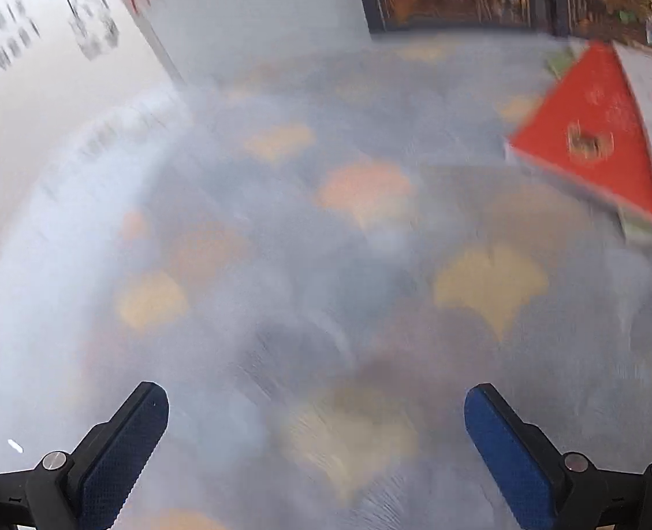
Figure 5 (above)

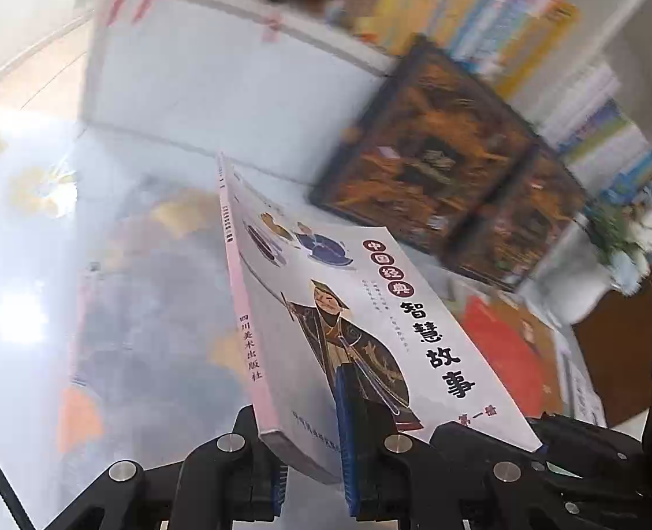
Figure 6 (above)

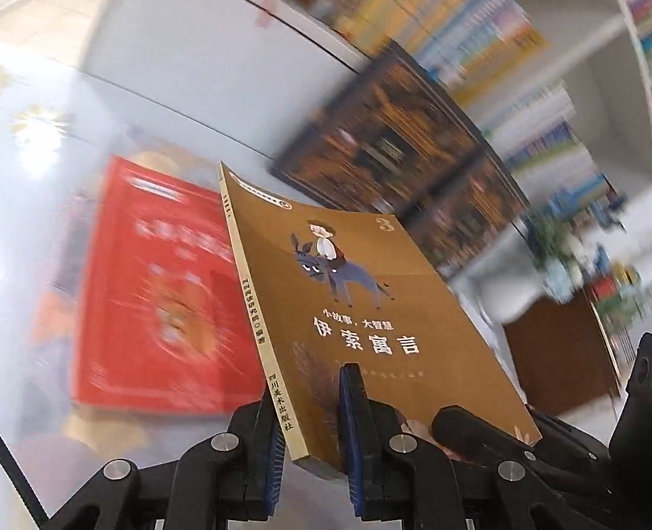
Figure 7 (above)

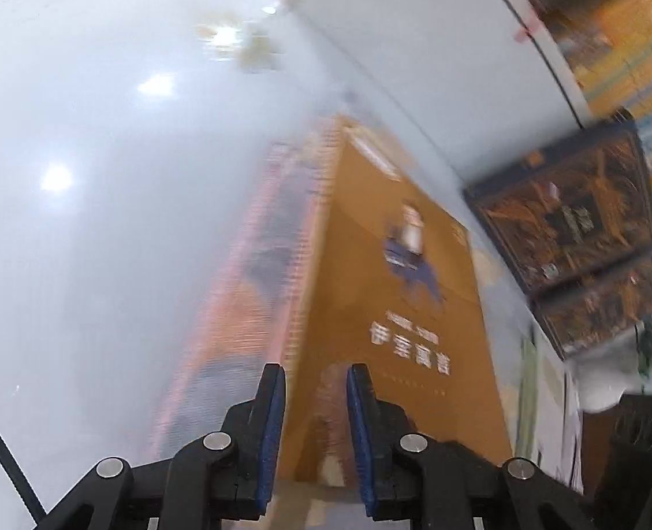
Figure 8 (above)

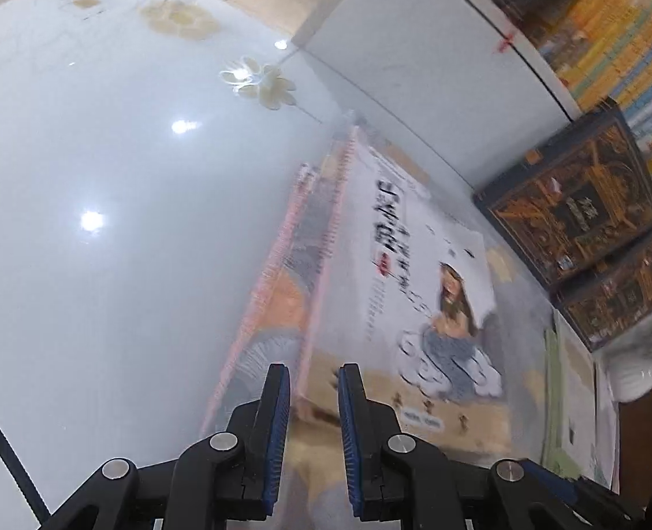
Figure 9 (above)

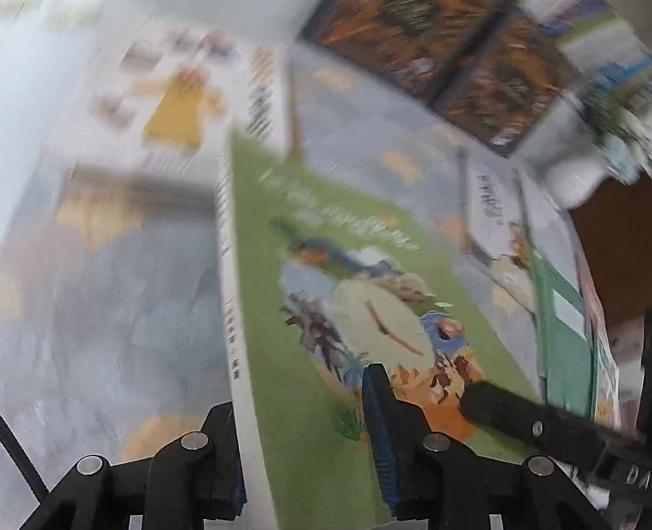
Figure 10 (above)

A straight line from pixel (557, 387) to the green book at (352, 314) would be 33.9 cm long.
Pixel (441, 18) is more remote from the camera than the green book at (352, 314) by 22.5 cm.
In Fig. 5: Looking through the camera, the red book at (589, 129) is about 17.0 cm away.
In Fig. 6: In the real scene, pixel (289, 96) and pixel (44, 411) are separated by 35.9 cm, point to point.
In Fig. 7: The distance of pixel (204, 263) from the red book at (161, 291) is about 5.4 cm.
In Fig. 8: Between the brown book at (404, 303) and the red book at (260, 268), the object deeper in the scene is the brown book.
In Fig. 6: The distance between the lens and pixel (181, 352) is 23.0 cm.
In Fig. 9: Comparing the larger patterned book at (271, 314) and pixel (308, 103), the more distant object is pixel (308, 103).
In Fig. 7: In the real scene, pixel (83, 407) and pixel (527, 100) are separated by 67.2 cm, point to point.
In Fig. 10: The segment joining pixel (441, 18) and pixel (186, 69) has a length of 34.2 cm.
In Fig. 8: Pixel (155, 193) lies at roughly 14.6 cm from the camera.
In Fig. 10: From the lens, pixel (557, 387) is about 32.7 cm away.
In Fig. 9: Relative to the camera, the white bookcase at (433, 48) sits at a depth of 31.6 cm.
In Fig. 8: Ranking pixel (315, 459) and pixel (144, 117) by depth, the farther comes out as pixel (144, 117).
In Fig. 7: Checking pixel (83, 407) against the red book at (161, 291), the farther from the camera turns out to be the red book at (161, 291).
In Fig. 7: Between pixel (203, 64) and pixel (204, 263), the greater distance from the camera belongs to pixel (203, 64).
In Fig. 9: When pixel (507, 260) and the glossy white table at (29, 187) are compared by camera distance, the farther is pixel (507, 260).
